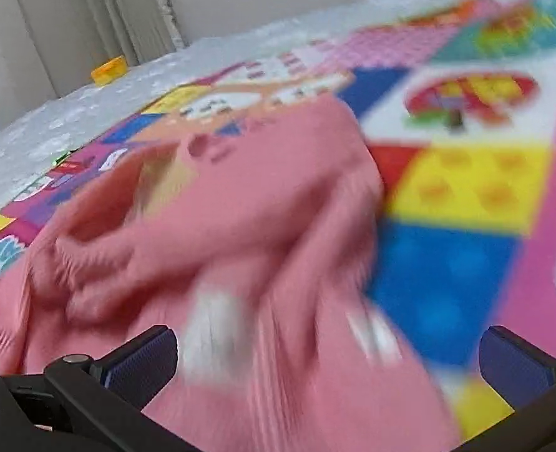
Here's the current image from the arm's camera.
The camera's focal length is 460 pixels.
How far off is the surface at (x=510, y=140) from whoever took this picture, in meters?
0.306m
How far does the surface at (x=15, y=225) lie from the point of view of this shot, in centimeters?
52.0cm
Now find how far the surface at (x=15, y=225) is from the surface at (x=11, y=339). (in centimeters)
32.4cm
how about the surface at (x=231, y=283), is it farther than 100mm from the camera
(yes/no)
yes
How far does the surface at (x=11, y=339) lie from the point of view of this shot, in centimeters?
24.9cm
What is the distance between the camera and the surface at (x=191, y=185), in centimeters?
30.7cm
